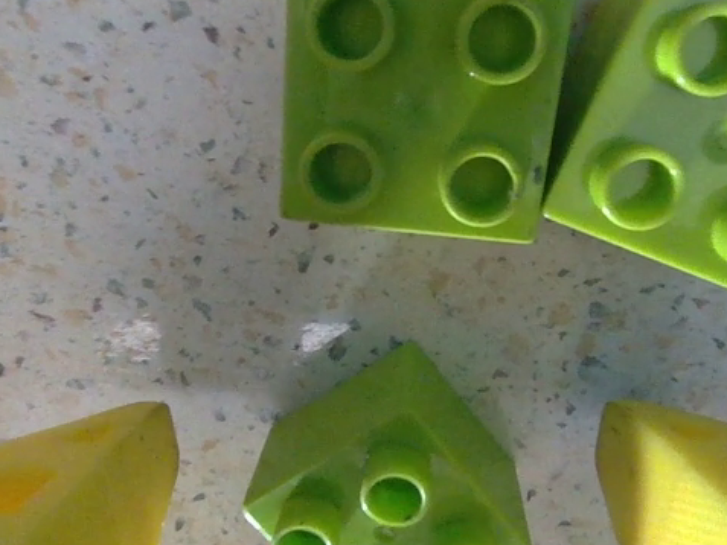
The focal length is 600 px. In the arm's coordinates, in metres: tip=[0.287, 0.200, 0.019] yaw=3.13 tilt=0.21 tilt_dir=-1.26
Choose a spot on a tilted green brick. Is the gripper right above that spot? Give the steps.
Tilted green brick: at (387, 474)
Going straight down, the gripper lands at: (386, 432)
Gap right in the image: about 0.001 m
Gap up in the image: about 0.005 m (measured parallel to the ground, though from here the point appears below the landing spot)
Image right, in the arm's axes = (cos(yaw), sin(yaw)) = (cos(3.13), sin(3.13)) = (-1.000, 0.012)
Image up, in the arm's axes = (-sin(yaw), cos(yaw)) = (-0.012, -1.000)
Move = gap right * image right + gap up * image up = 0.001 * (-1.000, 0.012) + 0.005 * (-0.012, -1.000) = (-0.001, -0.005) m
Target = tip + move = (0.287, 0.200) + (-0.001, -0.005) = (0.286, 0.195) m
Distance to move = sqrt((-0.001)^2 + (-0.005)^2) = 0.005 m
Lined up (within 0.02 m)? 0.005 < 0.02, so yes
